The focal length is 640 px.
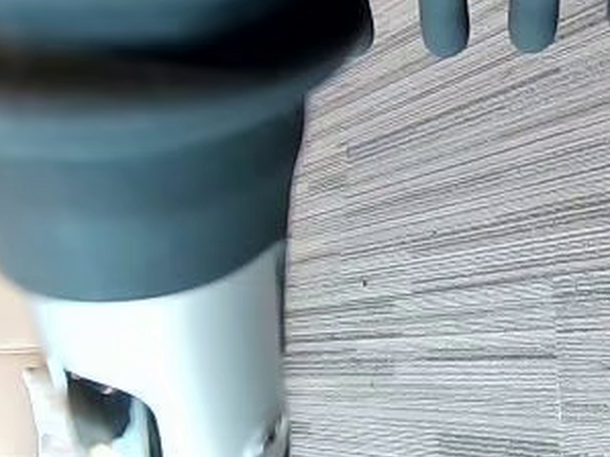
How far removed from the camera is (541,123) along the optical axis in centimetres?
79.6

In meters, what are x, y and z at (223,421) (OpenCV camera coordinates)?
(-0.008, 0.020, 0.073)

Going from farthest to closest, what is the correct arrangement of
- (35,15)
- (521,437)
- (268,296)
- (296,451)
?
(296,451) → (521,437) → (268,296) → (35,15)

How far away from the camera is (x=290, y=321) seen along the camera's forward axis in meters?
1.208

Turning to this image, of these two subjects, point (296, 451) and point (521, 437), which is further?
point (296, 451)

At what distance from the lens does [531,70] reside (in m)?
0.821

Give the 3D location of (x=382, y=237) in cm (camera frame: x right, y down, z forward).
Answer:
(12.7, 1.6, 102.8)

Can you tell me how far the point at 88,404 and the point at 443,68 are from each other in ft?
3.131

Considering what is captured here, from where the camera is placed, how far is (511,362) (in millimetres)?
805

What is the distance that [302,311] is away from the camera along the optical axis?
1.179 meters

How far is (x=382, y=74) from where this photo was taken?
108.2 centimetres

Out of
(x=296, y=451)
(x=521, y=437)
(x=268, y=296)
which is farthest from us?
(x=296, y=451)

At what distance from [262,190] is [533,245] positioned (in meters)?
0.788

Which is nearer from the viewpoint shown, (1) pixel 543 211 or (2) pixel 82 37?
(2) pixel 82 37

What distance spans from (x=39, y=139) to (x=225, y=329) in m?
0.026

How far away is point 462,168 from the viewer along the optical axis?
0.906 m

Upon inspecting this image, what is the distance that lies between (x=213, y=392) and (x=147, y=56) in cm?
3.6

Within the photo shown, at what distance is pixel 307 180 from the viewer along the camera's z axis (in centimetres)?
122.9

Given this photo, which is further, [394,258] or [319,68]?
[394,258]

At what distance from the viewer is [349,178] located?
111.8cm

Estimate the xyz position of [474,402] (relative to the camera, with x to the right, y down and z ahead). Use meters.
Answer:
(0.226, 0.231, 0.847)

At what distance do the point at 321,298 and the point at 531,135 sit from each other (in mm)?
490

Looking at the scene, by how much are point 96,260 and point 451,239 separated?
0.877 metres
